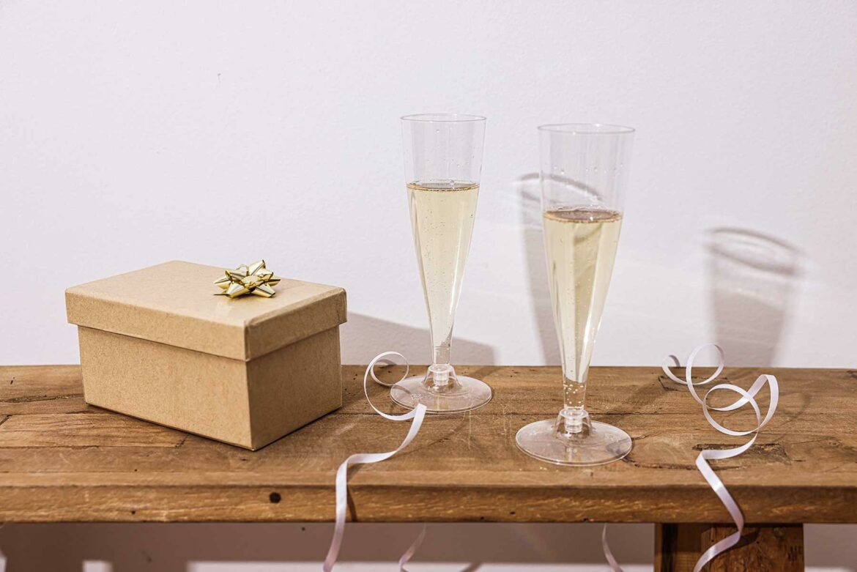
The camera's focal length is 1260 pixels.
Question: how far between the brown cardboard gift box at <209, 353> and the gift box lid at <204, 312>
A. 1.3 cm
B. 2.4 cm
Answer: B. 2.4 cm

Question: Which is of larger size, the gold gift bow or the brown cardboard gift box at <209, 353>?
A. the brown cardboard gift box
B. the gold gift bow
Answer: A. the brown cardboard gift box

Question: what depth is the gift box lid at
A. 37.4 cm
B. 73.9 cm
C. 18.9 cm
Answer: B. 73.9 cm

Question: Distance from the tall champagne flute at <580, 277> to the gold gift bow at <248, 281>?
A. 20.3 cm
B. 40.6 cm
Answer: A. 20.3 cm

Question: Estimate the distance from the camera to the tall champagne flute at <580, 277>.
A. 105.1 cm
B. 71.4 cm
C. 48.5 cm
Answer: B. 71.4 cm

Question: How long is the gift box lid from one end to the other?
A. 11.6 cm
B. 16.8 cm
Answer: B. 16.8 cm

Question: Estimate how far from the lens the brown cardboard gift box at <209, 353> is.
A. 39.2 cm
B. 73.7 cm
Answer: B. 73.7 cm

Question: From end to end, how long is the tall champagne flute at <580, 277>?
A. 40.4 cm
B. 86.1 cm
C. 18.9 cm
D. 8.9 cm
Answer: C. 18.9 cm

